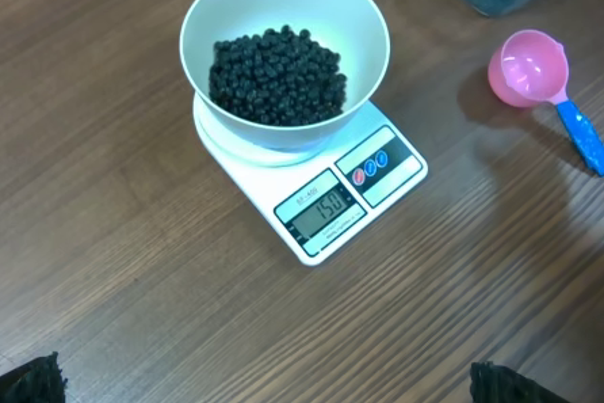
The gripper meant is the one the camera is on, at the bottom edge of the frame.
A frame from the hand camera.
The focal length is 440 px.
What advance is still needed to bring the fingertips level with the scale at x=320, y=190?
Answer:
Close to 30 centimeters.
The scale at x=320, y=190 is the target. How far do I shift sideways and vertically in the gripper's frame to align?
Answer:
To line the gripper up with the scale at x=320, y=190 in its own frame, it should move 4 centimeters right and 7 centimeters down.
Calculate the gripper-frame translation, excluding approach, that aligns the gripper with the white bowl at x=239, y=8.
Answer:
Move the gripper 3 centimeters left and 8 centimeters up.
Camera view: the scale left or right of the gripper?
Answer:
My answer: right.
